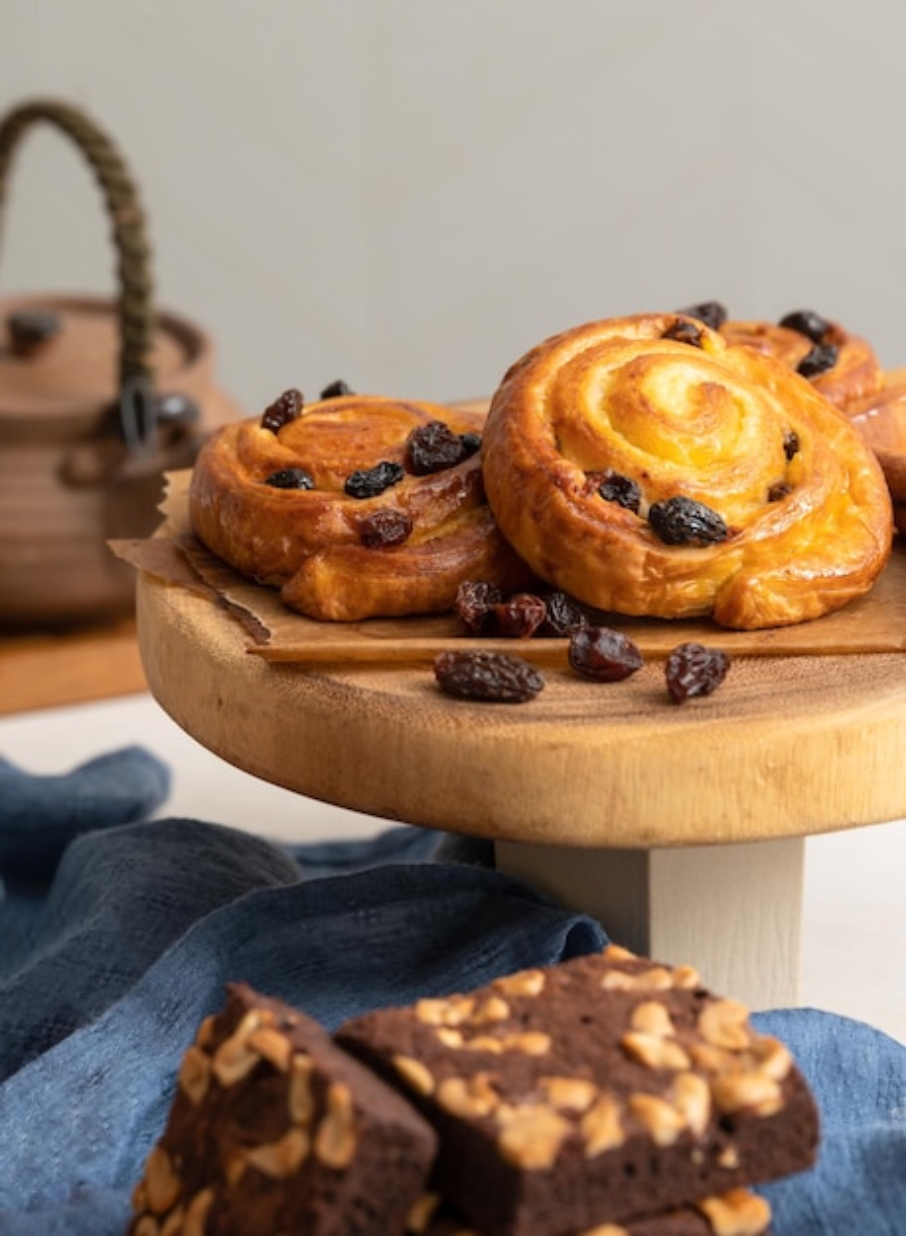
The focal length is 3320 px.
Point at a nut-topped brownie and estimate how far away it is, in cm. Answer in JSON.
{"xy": [593, 1092], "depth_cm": 54.3}
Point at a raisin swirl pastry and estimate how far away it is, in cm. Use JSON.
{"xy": [683, 476], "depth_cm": 65.8}
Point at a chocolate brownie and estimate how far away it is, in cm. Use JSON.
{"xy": [279, 1134], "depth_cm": 54.3}
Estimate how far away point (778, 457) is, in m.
0.673
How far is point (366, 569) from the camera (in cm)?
66.1
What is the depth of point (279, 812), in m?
0.880
